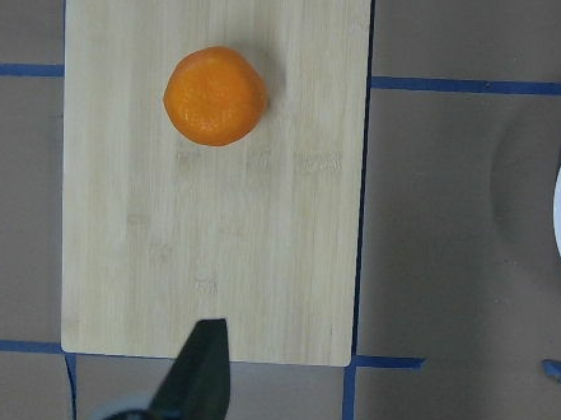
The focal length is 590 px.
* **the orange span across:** 7.1 centimetres
